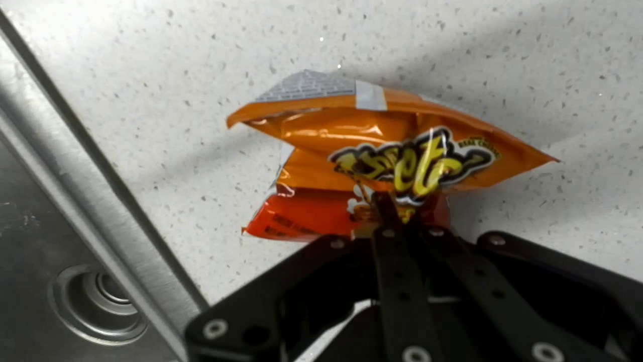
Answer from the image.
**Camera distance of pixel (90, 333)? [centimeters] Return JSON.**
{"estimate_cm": 44.3}

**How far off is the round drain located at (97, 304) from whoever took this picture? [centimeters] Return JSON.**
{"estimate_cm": 45.3}

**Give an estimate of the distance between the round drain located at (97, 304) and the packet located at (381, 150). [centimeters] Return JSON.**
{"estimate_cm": 46.7}

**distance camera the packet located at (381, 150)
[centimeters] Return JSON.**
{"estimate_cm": 13.8}

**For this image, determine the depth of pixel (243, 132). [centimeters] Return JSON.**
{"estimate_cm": 19.1}

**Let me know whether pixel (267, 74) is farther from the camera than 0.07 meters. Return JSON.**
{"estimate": true}

